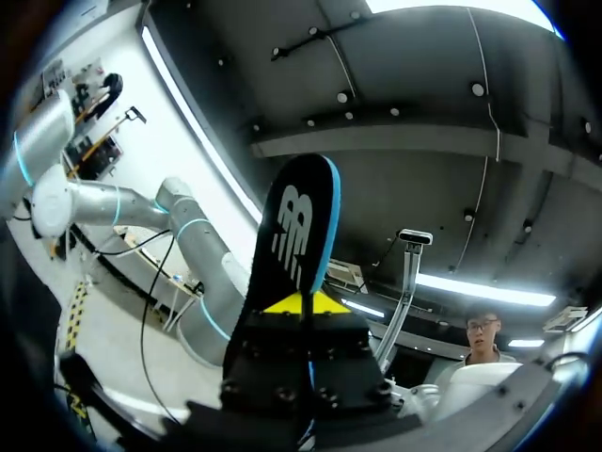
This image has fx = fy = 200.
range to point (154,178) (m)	2.21
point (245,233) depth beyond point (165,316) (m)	1.35
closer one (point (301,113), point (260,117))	point (301,113)
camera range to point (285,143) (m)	2.47
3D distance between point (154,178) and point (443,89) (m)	3.62
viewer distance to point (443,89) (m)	1.14
